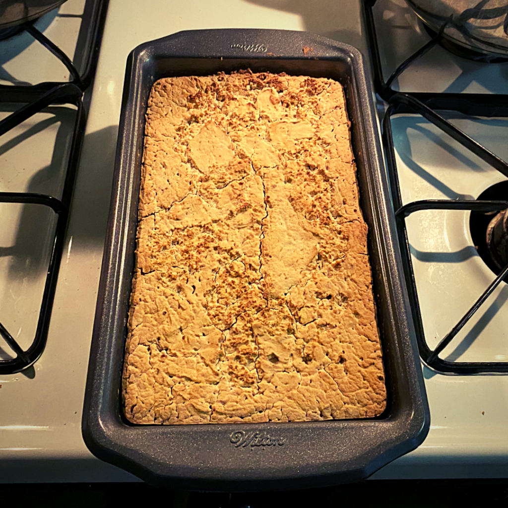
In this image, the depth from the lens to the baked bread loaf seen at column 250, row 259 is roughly 0.459 m.
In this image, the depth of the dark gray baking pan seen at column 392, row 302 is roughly 0.422 m.
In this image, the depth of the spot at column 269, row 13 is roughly 0.583 m.
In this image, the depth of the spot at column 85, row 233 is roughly 0.480 m.
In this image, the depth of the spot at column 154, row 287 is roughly 0.447 m.
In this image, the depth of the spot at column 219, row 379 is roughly 0.424 m.
